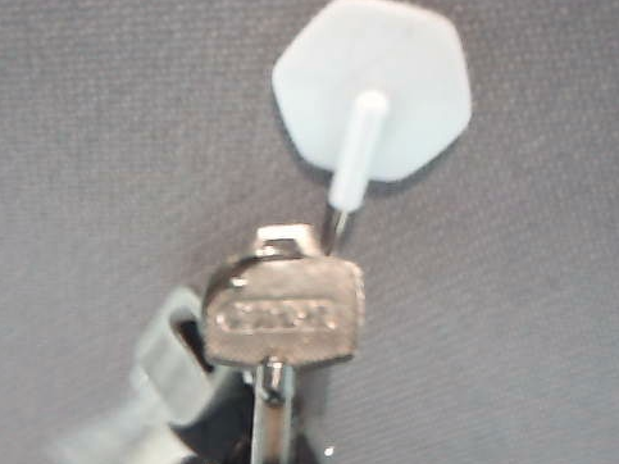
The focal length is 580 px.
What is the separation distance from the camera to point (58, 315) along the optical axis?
0.444 ft

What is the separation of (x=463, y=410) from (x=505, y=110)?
7.7 cm

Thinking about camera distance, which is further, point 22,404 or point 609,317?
point 22,404

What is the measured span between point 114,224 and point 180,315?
2.3 cm

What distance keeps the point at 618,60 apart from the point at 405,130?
35 mm

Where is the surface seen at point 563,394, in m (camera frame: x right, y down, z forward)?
(0.059, 0.037, 0.134)

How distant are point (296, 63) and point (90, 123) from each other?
0.132 feet

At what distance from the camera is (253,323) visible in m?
0.09

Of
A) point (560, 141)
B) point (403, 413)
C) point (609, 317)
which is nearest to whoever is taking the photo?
point (560, 141)

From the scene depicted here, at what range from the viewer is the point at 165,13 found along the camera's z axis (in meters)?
0.09

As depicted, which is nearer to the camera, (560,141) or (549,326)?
(560,141)

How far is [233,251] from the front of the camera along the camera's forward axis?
120 mm

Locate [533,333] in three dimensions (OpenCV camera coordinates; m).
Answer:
(0.048, 0.022, 0.124)

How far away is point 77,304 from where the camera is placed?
0.436ft

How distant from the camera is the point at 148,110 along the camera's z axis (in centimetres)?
10.4

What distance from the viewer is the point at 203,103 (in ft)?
0.33

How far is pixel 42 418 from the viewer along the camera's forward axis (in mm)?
158
